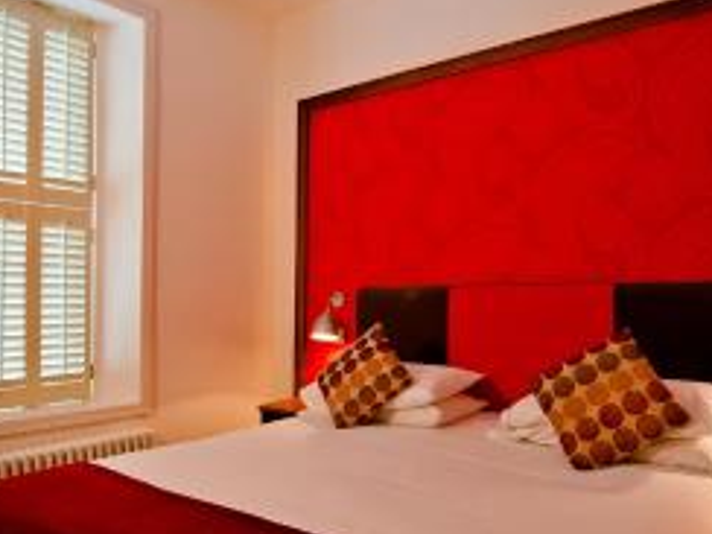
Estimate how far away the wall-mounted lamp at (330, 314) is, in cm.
343.6
